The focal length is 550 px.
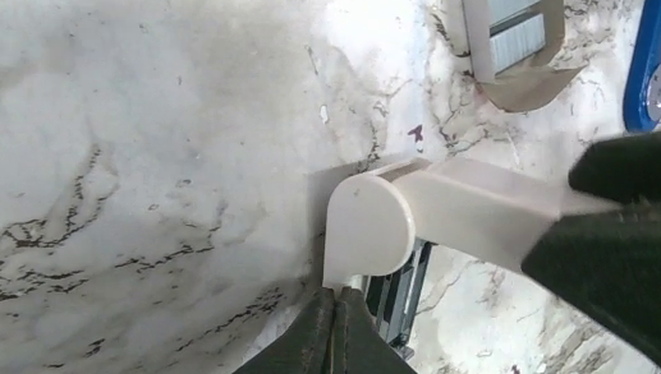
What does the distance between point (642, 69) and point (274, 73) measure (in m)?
0.208

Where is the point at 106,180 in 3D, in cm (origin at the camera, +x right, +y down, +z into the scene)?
(-4.6, -0.1, 11.8)

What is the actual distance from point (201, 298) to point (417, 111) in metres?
0.087

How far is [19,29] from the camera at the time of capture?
0.343ft

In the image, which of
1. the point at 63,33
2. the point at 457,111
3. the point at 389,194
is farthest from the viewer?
the point at 457,111

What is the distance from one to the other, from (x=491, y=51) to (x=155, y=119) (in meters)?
0.112

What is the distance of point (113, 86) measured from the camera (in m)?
0.116

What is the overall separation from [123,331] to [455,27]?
132 mm

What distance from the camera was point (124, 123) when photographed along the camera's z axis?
118mm

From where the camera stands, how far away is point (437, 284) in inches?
7.73

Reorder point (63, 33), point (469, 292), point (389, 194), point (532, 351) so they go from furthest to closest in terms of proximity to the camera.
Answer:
point (532, 351)
point (469, 292)
point (389, 194)
point (63, 33)

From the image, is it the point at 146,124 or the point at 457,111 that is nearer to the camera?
the point at 146,124

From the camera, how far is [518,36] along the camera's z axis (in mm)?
191

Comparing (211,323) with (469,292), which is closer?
(211,323)

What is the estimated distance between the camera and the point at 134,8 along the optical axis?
11.7 cm

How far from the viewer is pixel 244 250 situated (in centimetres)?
14.2

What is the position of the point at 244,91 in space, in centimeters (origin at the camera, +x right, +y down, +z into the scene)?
(-2.0, -2.3, 13.5)

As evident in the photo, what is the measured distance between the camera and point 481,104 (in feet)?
0.640

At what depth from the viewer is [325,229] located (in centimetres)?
15.8

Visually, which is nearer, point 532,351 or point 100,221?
point 100,221

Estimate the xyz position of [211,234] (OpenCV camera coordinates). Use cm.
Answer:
(-2.9, 1.2, 13.5)

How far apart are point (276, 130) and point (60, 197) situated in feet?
0.172

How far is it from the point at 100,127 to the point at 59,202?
0.056ft
